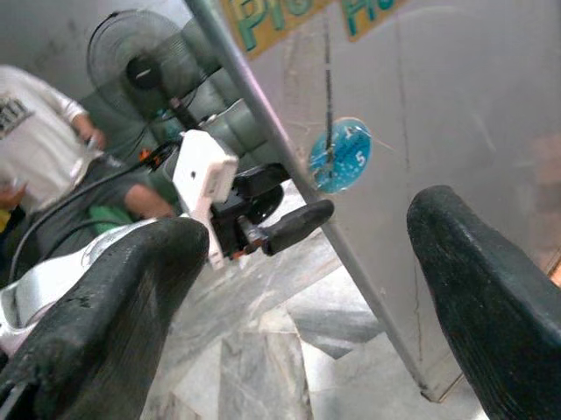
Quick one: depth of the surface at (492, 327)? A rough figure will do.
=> Approximately 6 centimetres
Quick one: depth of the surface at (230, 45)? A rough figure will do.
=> Approximately 25 centimetres
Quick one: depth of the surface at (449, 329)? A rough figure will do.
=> Approximately 8 centimetres
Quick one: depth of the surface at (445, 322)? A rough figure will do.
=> Approximately 8 centimetres
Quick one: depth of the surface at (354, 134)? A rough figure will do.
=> Approximately 31 centimetres
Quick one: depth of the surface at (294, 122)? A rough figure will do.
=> Approximately 28 centimetres
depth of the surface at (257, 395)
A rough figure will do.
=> Approximately 97 centimetres
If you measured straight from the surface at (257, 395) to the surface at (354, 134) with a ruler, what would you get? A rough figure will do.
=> Approximately 89 centimetres
